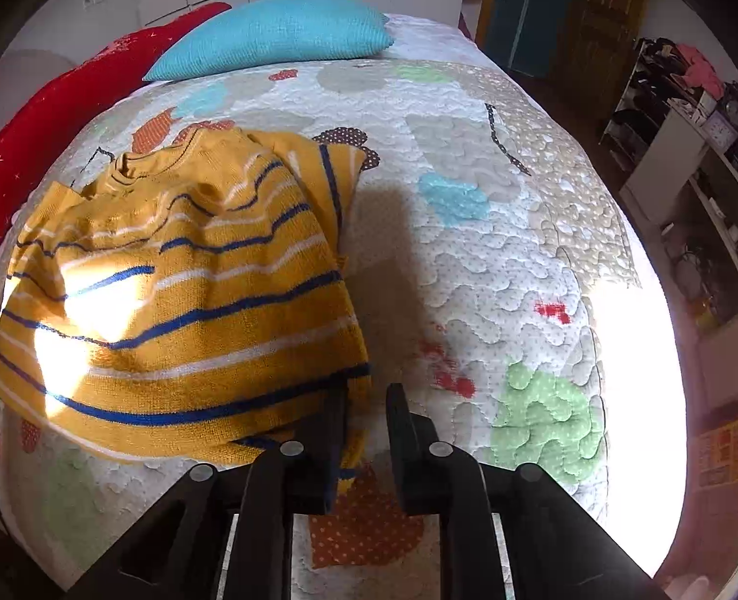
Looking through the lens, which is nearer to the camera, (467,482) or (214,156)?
(467,482)

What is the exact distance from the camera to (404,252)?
7.09 inches

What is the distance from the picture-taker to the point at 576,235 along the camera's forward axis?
0.636ft

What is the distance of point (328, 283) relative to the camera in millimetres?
132

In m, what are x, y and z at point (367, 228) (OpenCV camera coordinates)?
(-0.001, -0.046, 0.190)

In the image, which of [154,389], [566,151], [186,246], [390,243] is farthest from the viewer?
[566,151]

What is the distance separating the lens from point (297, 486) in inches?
2.41

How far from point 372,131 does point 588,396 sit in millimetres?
277

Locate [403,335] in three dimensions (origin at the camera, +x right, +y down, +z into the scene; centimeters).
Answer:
(1.8, 1.8, 15.5)

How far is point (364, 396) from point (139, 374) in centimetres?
10.1

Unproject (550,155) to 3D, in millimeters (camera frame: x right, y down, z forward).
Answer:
(183, -148, 234)

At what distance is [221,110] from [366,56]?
0.253m

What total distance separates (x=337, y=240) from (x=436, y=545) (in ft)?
0.578

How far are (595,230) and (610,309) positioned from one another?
7.8 centimetres

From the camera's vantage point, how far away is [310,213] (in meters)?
0.146

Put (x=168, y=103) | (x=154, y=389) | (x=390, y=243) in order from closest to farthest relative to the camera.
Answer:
(x=154, y=389)
(x=390, y=243)
(x=168, y=103)

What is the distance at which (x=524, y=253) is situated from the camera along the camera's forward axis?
7.17 inches

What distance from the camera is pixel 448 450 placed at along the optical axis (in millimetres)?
73

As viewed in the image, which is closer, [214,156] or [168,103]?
[214,156]

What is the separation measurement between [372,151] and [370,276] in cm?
12.9

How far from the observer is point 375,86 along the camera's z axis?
0.288 meters

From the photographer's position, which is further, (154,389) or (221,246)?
(221,246)

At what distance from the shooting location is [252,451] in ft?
0.341
